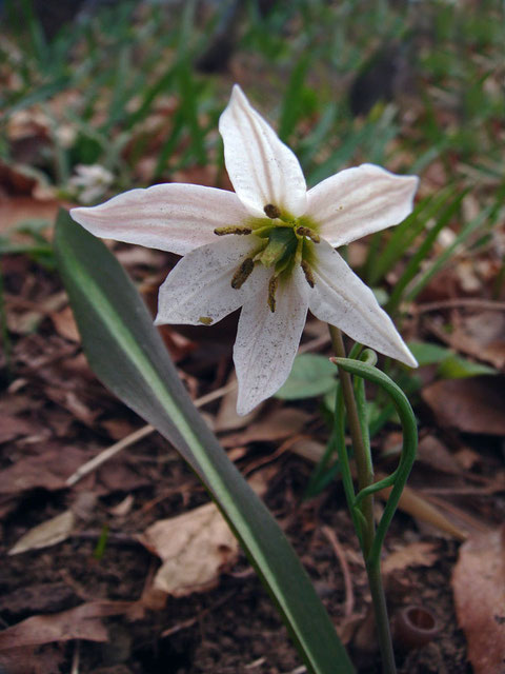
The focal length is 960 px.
true width of the flower center	0.013 m
true distance the small stick seen at (x=344, y=569) to the white flower seen at (x=263, y=250)	0.061 m
the white flower seen at (x=263, y=250) size along longest axis	0.048 m
farther one between the small stick seen at (x=344, y=569) and the flower petal seen at (x=163, y=216)	the small stick
depth at the white flower seen at (x=263, y=250)	0.129 m
the flower stem seen at (x=364, y=509) camera range	0.127 m
